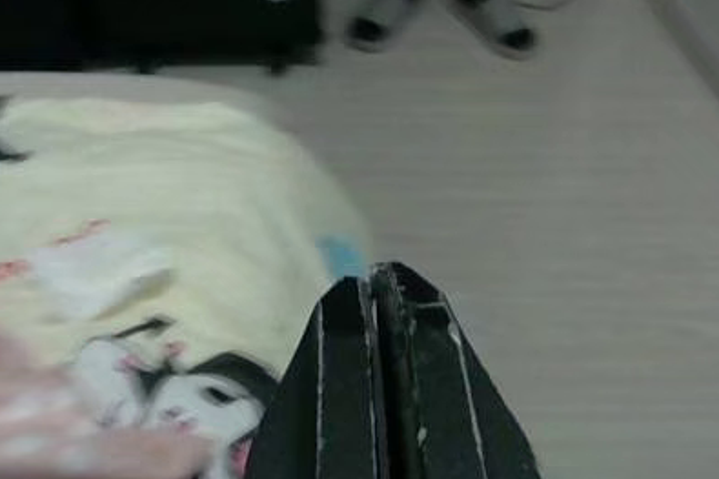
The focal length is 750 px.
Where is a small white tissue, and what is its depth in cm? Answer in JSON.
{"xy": [90, 274], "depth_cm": 54.5}
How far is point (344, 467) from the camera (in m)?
0.072
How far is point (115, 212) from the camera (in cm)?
60.0
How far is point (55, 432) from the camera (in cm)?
35.8
